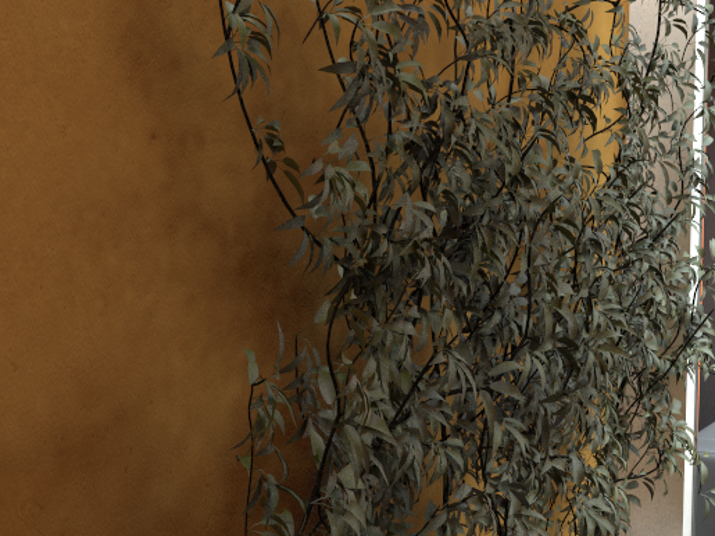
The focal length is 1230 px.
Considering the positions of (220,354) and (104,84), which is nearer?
(104,84)

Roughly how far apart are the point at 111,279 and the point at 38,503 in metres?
0.39

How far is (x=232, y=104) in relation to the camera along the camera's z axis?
2403mm

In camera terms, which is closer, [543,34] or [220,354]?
[220,354]

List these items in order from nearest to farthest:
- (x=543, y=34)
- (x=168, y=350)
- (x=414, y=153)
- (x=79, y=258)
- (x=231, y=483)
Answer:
(x=79, y=258) < (x=168, y=350) < (x=231, y=483) < (x=414, y=153) < (x=543, y=34)

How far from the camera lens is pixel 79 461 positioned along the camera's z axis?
2.10 m

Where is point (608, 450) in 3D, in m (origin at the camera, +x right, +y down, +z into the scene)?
(0.72, 0.52, 3.53)

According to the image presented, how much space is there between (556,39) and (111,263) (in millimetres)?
2129

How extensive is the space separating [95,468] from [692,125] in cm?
289

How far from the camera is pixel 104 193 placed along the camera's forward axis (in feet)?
6.91

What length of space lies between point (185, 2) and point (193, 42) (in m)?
0.08

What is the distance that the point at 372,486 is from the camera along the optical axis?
8.61 feet

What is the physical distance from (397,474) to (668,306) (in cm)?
135

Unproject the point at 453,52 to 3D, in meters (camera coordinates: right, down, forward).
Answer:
(0.25, -0.57, 3.22)

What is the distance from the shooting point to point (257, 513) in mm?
2565

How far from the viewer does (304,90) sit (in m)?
2.62

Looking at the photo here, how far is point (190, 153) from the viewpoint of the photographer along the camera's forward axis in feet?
7.55

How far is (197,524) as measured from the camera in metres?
2.39

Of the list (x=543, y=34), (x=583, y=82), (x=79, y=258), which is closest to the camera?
(x=79, y=258)

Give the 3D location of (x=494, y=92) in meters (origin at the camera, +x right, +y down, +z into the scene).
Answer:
(0.37, -0.47, 3.29)

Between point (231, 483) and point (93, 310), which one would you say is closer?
point (93, 310)

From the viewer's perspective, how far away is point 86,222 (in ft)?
6.81

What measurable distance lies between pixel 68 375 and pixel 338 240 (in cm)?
61
